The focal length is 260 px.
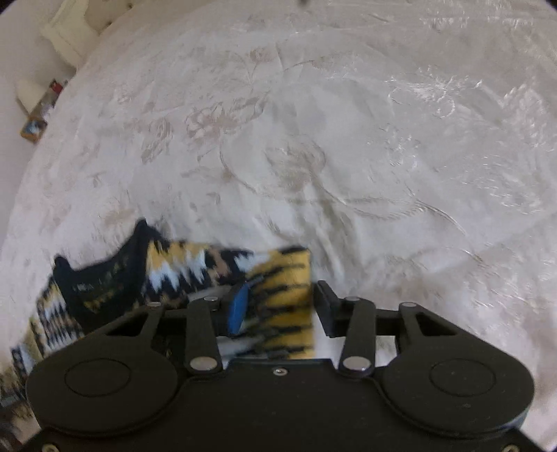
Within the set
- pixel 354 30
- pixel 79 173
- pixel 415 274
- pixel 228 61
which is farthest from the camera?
pixel 79 173

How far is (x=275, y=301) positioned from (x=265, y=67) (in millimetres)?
225

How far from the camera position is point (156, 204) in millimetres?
207

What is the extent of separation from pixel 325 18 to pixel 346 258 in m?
0.297

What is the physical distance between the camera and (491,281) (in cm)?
10.4

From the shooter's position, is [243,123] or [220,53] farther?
[220,53]

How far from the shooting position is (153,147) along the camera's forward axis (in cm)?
24.3

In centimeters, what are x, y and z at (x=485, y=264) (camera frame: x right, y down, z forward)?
(10.7, 1.7, 10.7)

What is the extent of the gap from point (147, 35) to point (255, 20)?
1.705 ft

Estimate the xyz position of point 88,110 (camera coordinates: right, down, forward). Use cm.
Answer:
(-47.1, -29.6, 44.3)

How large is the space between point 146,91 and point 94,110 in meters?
0.231

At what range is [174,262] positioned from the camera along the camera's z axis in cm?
17.4

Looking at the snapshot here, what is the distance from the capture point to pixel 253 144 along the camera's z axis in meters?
0.189

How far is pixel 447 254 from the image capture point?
117mm

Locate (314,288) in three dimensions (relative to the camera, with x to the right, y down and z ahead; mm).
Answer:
(16, 30, 135)

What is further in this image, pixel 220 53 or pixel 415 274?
pixel 220 53

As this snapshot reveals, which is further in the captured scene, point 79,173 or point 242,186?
point 79,173

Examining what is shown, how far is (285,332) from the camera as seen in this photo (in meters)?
0.132

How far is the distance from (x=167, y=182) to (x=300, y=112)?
0.127 m

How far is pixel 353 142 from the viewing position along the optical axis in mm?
159

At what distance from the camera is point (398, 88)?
15.9cm

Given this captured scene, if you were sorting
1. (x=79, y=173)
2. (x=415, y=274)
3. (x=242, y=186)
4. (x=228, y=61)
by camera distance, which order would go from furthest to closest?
(x=79, y=173) → (x=228, y=61) → (x=242, y=186) → (x=415, y=274)
